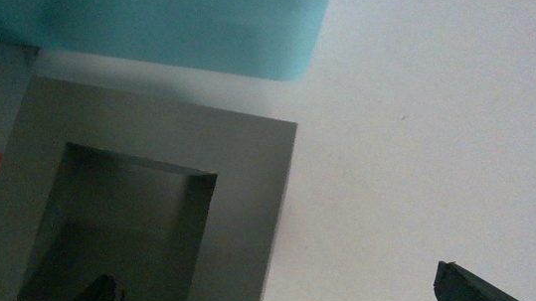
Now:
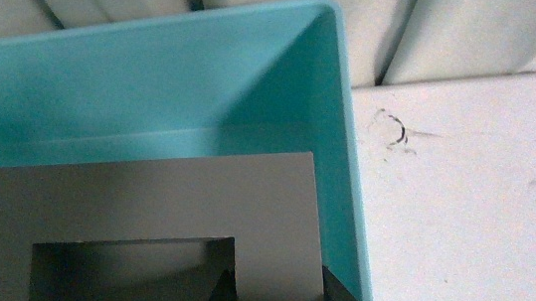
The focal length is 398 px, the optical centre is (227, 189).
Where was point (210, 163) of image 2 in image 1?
moved
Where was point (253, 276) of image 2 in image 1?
moved
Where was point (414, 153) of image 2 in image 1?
out of view
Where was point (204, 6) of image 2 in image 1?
out of view
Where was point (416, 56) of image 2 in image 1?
out of view
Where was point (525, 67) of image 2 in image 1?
out of view
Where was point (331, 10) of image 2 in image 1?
out of view
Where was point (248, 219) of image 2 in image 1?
moved
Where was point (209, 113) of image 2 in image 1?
out of view
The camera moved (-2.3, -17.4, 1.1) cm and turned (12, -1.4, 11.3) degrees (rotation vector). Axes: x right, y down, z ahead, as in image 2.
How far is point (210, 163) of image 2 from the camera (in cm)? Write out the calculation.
Match in image 1: it moved, so can't triangulate
Depth by eye: about 9.3 cm
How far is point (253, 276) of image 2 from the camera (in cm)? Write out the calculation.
Match in image 1: it moved, so can't triangulate
Depth by eye: about 8.6 cm
